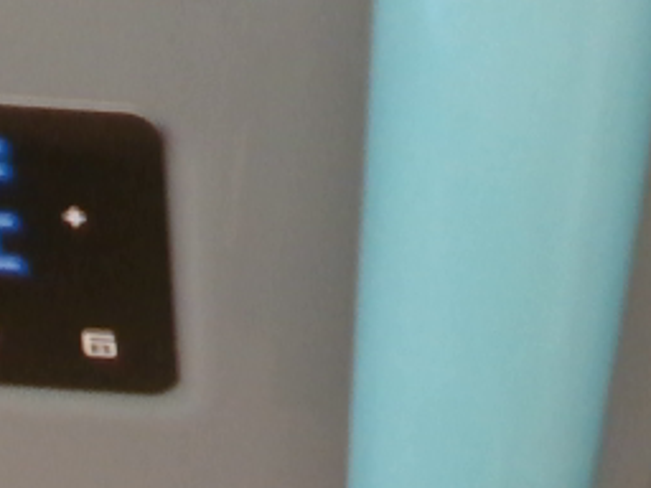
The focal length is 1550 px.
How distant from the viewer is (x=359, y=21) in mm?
136

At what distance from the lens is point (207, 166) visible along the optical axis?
0.14 metres

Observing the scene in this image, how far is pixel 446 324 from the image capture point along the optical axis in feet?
0.40

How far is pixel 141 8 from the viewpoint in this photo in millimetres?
137

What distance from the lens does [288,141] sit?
5.62 inches
